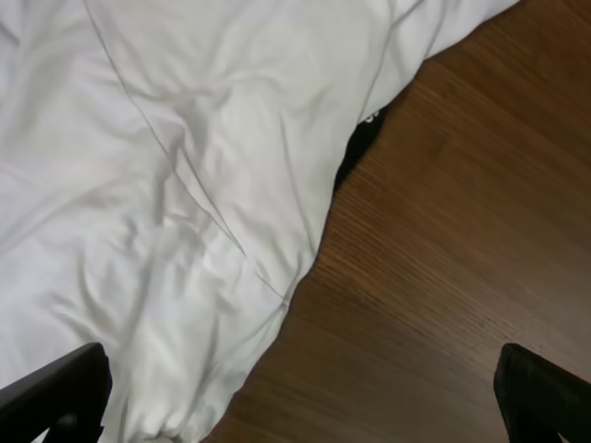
How far does the camera sit from point <218, 369>?
A: 20.6 centimeters B: 39.8 centimeters
=> A
Do you think point <413, 199> or point <46, 228> is closer to the camera?
A: point <413, 199> B: point <46, 228>
=> B
depth of point <331, 233>
A: 21.7 centimeters B: 38.0 centimeters
=> A
what is distance between point <46, 228> and point <413, 199>
A: 17.8 centimeters B: 9.4 centimeters C: 5.0 centimeters
=> A
distance from point <218, 369> to point <544, 236>?
A: 36.2 centimeters B: 11.6 centimeters C: 20.5 centimeters D: 6.6 centimeters
=> C
Depth reading at point <576, 163>?
A: 6.5 centimeters B: 12.4 centimeters C: 23.5 centimeters
=> C
I'd like the distance from the camera to point <482, 307>.
A: 41.4 centimeters B: 126.1 centimeters C: 23.7 centimeters D: 72.3 centimeters
=> C
So how far away from us is point <544, 236> in this picture?
A: 13.4 centimeters B: 23.8 centimeters
=> B
